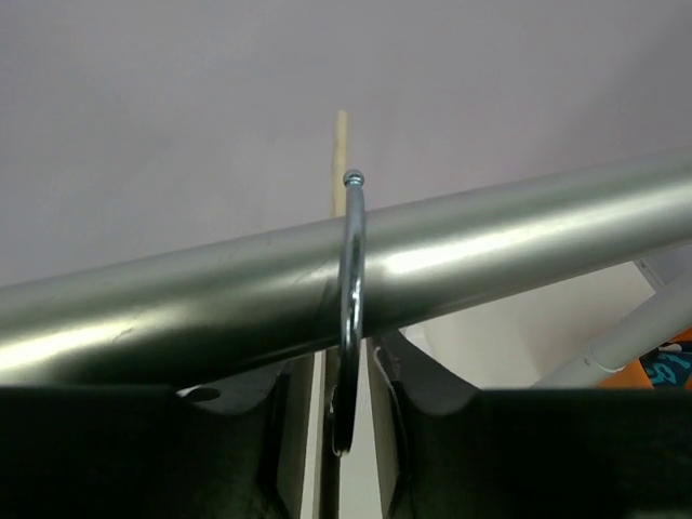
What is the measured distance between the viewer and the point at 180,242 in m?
0.534

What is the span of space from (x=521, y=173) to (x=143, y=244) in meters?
0.517

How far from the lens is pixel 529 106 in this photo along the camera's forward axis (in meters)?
0.494

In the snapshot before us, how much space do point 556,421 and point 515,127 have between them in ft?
1.808

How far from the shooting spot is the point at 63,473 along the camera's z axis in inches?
1.16

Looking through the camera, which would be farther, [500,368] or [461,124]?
[500,368]

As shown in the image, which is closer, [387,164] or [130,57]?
[130,57]

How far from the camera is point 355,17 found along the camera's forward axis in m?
0.360

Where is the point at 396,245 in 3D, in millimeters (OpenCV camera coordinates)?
(8, -3, 72)

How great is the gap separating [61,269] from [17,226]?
0.088 m

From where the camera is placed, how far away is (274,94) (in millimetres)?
398

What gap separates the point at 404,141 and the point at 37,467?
49.2 cm

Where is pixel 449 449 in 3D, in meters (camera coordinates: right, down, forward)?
(0.012, 0.021, 0.048)

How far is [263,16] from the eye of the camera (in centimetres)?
34.0

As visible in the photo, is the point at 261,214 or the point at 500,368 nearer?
the point at 261,214

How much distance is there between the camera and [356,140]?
46.8 cm

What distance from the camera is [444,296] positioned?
2.85 inches
